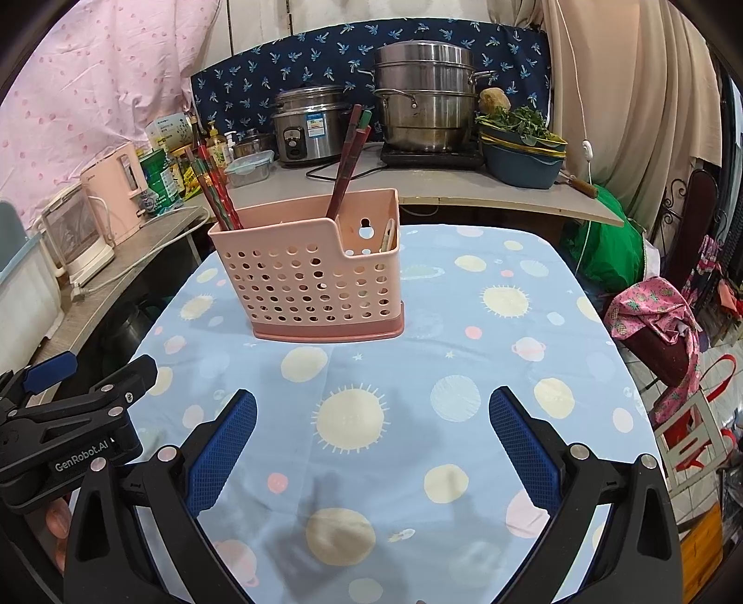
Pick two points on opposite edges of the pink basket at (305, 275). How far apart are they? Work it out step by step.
Physical span: about 15.8 cm
Edges: (301, 197), (316, 342)
Span in pixels = sqrt((316 - 301)^2 + (342 - 197)^2) = 146 px
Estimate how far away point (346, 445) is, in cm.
22.6
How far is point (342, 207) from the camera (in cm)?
27.5
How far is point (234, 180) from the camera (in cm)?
71.9
